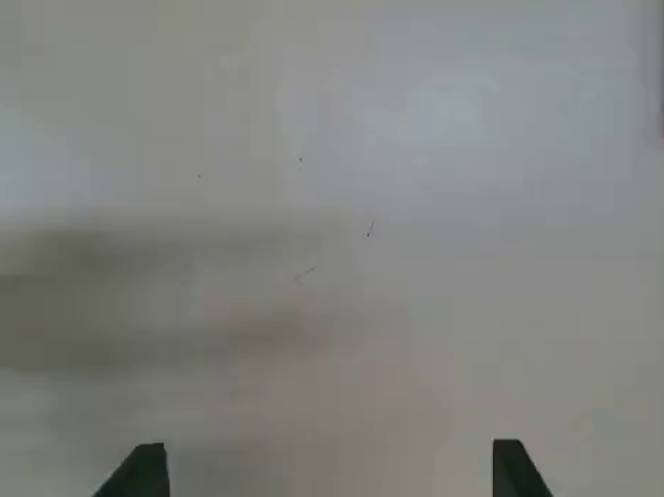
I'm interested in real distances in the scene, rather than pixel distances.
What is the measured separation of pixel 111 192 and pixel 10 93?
5.34 inches

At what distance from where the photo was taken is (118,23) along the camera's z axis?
0.547 m

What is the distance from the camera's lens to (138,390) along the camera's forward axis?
59.8 centimetres

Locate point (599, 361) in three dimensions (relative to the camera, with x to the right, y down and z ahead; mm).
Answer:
(285, 120, 570)

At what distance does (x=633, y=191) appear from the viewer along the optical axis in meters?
0.544

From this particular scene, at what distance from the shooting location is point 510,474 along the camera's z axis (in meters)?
0.123

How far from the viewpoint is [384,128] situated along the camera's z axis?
54.8 centimetres

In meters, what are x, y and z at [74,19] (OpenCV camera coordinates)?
(-0.249, -0.223, 0.548)

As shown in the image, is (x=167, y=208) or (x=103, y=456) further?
(x=103, y=456)

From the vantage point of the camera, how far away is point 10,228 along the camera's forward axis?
1.901 feet

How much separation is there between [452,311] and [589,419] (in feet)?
0.638

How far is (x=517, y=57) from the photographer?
1.747 feet

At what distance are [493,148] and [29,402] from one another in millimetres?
556

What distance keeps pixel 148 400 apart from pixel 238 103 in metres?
0.327

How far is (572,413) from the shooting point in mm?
579

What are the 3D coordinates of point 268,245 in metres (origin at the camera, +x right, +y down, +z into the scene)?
(-0.064, -0.003, 0.570)

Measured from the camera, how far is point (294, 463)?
1.972 feet

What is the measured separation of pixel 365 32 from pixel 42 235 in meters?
0.386

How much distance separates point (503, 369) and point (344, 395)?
17.2cm

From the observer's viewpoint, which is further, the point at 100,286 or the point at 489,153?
the point at 100,286
